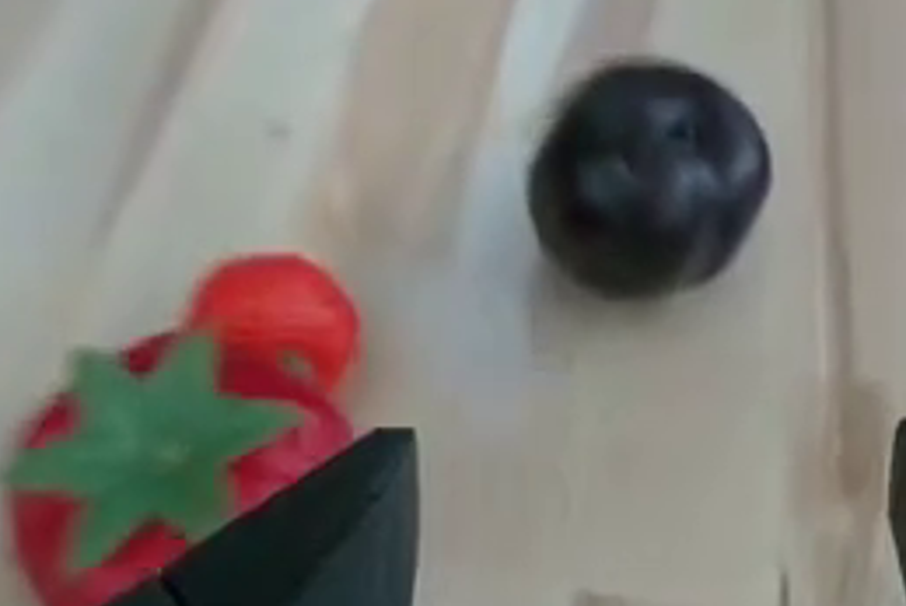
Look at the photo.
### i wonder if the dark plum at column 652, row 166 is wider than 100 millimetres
no

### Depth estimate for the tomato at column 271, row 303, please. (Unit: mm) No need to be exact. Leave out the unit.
246

